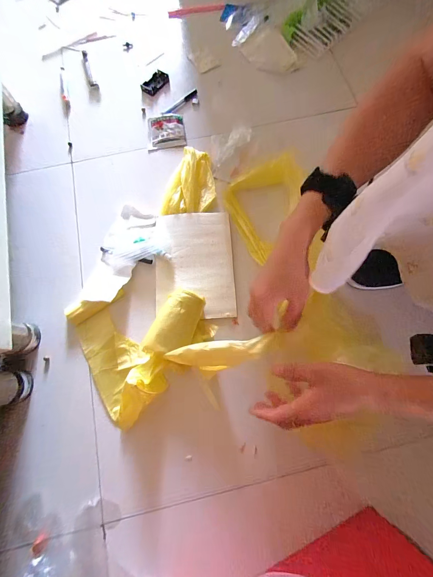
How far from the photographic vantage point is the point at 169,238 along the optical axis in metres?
0.44

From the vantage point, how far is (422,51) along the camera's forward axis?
228 mm

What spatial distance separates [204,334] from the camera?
38.9 cm

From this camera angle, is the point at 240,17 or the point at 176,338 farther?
the point at 240,17

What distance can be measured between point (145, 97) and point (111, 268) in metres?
0.39

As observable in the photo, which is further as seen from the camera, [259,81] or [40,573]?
[259,81]

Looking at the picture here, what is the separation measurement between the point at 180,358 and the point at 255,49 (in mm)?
666

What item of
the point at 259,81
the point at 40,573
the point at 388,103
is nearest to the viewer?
the point at 388,103

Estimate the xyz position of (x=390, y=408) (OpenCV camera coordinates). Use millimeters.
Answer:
(166, 115, 245)

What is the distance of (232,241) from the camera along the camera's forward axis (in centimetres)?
43.8

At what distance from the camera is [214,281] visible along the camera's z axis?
0.42 metres

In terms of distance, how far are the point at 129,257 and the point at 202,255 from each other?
12.1 cm

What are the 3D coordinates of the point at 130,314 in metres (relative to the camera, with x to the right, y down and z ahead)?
(-0.137, 0.042, 0.411)

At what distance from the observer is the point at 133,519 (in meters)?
0.34

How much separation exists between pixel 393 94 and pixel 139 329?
0.42 meters

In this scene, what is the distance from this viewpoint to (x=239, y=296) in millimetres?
418

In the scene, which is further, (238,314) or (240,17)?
(240,17)

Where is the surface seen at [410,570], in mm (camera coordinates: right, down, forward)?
(196, 285, 259)

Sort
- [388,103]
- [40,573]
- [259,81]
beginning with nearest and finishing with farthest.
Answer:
[388,103] < [40,573] < [259,81]

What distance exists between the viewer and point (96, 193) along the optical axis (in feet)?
1.81

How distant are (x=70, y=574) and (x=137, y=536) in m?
0.08

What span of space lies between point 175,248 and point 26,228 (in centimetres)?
36.4

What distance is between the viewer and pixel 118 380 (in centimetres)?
38.4
